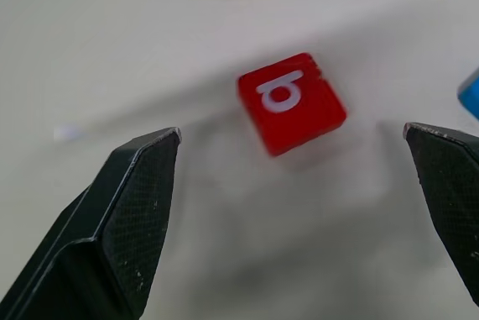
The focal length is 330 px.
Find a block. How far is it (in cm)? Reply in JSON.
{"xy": [291, 102], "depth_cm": 11.8}
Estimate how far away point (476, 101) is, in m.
0.129
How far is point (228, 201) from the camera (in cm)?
11.1
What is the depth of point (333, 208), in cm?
11.3
